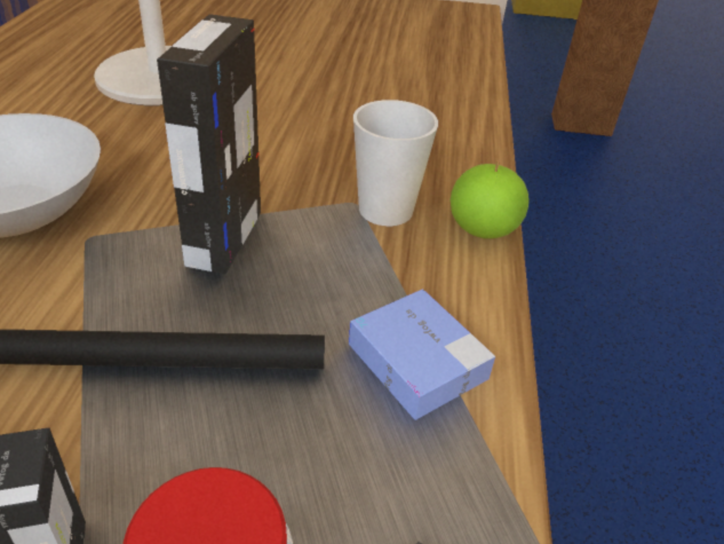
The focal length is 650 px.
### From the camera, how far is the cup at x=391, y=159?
Depth: 22.1 in.

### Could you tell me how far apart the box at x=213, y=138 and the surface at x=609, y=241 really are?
Roughly 59.7 in in a straight line.

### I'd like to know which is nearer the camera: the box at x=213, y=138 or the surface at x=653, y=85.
That's the box at x=213, y=138.

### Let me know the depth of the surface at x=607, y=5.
About 76.8 in.

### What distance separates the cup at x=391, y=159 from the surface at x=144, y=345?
approx 10.1 in

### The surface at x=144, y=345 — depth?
Estimated at 17.9 in.

